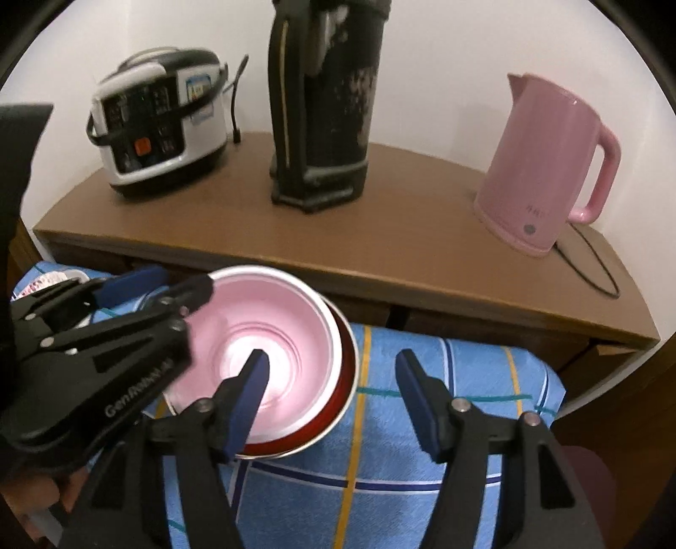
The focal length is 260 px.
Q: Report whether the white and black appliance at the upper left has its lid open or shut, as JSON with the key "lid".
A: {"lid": "shut"}
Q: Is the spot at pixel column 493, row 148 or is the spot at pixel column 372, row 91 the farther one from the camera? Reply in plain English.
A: The spot at pixel column 493, row 148, I'd say.
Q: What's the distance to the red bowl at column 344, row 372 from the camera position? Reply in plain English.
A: The camera is 14.7 cm from the red bowl at column 344, row 372.
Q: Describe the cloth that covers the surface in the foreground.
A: blue checked or striped cloth
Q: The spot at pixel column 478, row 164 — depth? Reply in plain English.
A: Around 46.0 cm.
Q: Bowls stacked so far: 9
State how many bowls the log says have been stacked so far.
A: 9 bowls
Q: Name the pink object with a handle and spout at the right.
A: an electric kettle
